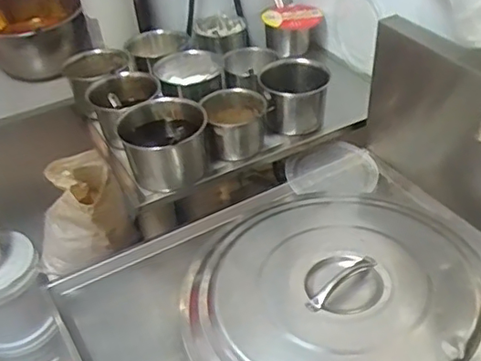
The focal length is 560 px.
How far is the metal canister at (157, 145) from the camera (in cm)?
97.8
